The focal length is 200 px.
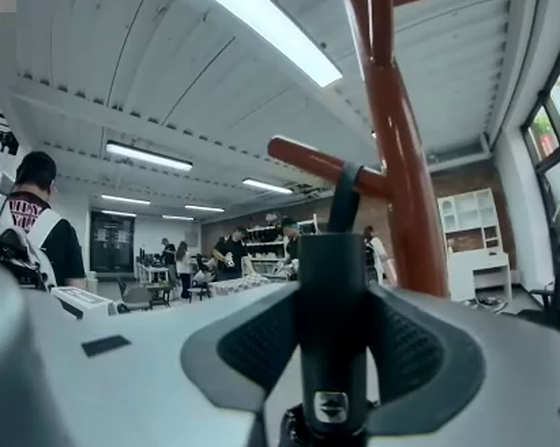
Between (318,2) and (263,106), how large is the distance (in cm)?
135.8

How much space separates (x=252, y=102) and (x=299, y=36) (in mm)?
1295

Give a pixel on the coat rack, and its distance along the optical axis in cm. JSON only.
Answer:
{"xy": [397, 139], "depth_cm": 10.5}

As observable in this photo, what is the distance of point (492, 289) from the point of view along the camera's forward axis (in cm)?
247.5

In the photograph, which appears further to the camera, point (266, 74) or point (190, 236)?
point (190, 236)

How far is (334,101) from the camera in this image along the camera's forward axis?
1803 millimetres

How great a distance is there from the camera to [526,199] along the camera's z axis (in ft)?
4.890

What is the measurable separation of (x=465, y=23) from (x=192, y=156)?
146.41 inches

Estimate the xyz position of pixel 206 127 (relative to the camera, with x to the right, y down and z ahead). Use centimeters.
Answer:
(-104.9, -124.4, 262.9)

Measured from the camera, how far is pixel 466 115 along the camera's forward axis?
1.826 metres

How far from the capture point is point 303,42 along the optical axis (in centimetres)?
93.6

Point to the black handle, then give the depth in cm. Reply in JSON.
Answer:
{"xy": [333, 310], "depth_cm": 9.7}

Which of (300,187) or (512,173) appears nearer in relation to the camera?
(512,173)

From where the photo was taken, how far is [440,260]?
3.71 inches

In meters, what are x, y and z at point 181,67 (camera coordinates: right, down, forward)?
(-0.997, -1.352, 1.562)

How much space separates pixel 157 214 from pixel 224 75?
5153 mm

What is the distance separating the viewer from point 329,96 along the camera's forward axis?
172.0 cm

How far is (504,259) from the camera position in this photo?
2.060m

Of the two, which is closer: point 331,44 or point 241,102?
point 331,44
